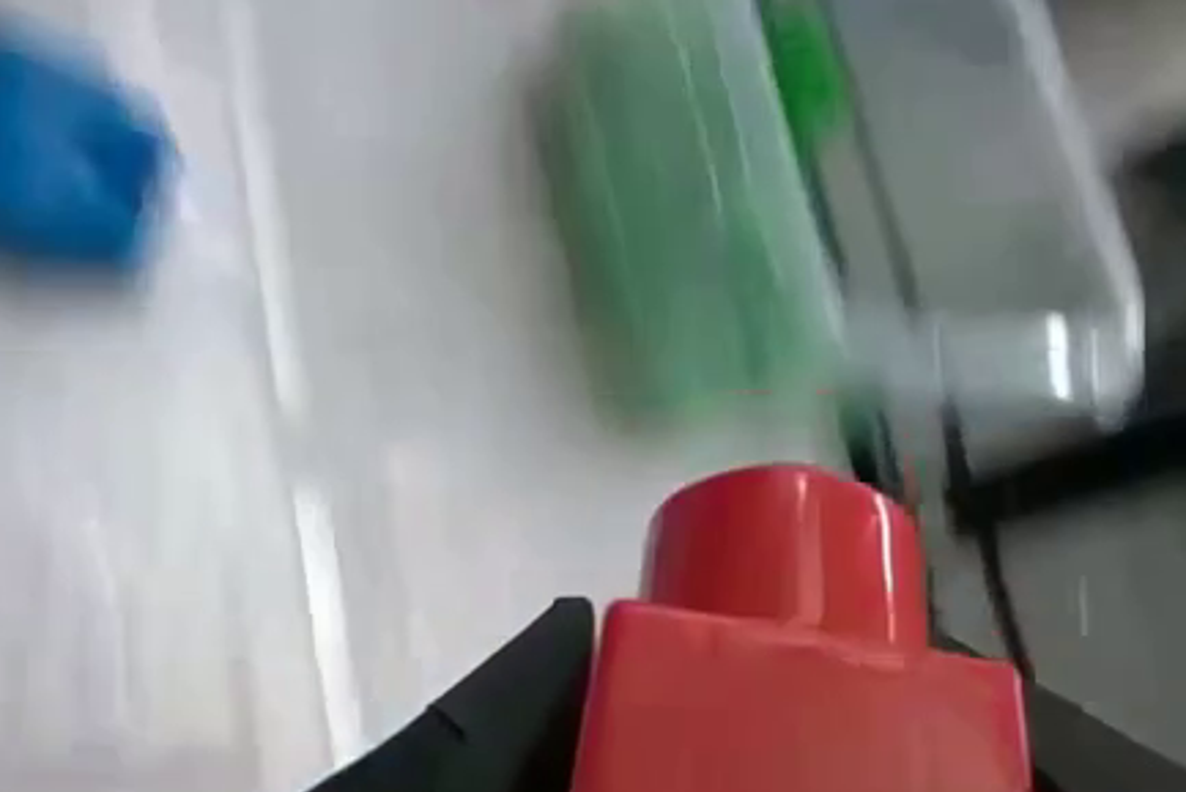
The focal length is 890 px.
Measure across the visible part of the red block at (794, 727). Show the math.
True size ≈ 3.4 cm
Edge pixels: (584, 727), (1023, 727)
Size in the image = 1023 - 584 = 439 px
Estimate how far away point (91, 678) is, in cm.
26.4
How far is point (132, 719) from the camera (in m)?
0.266
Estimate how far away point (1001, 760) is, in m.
0.067
